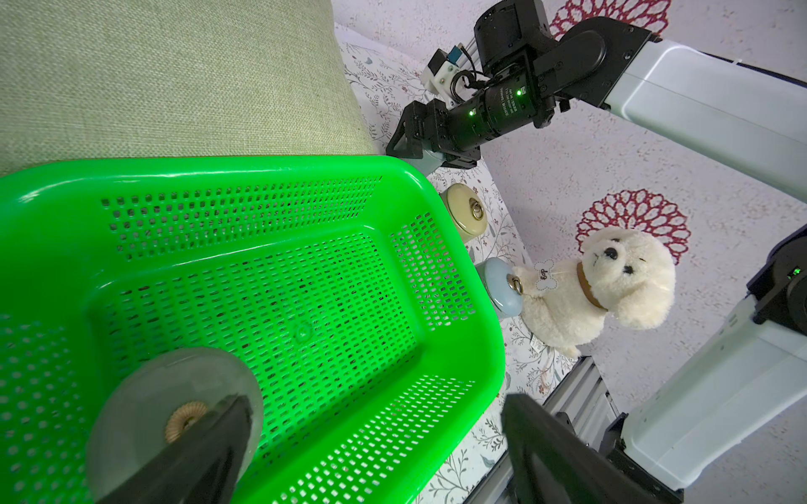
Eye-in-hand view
Input: If I widen the canvas only on the side opposite where the grey-green tea canister at pixel x=143, y=400 lies relative to the gripper, do I extend the left or right edge?
Output: Right
Input: Which side edge, right or left, could the bright green basket at pixel x=262, y=169 reach with the shorter sideways trip?
Output: Left
